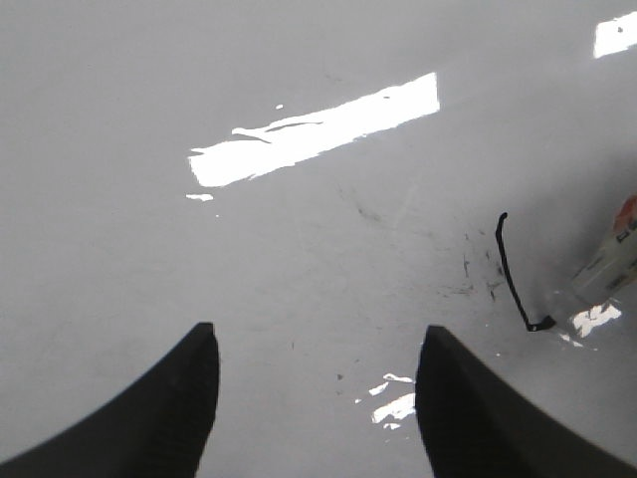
How far does the camera sit from the point at <344, 95>? Answer in a sentence.
I'd estimate 243 millimetres.
camera to the point at <508, 273> distance pls
Tell me briefly.
Roughly 227 millimetres from the viewpoint.
What's the range from the camera to the point at <613, 436>? Answer in a sentence.
The point at <613, 436> sits about 212 millimetres away.
Along the viewing direction, how far away is the point at <35, 62>? Tell me briefly.
Estimated at 225 millimetres.
Compare the depth of the point at <57, 215> and the point at <583, 189>. Which is farther? Answer in a sentence.
The point at <583, 189> is the farther one.
Estimate how far from the lens the point at <278, 440> is. Answer in a sentence.
It's about 193 millimetres away.
So how far is the point at <613, 436> from the point at <344, 95>? Tell me briefly.
About 194 millimetres, straight-line.
Next, the distance between the point at <508, 273> and the point at <35, 62>. Answer in a sentence.
It comes to 236 millimetres.
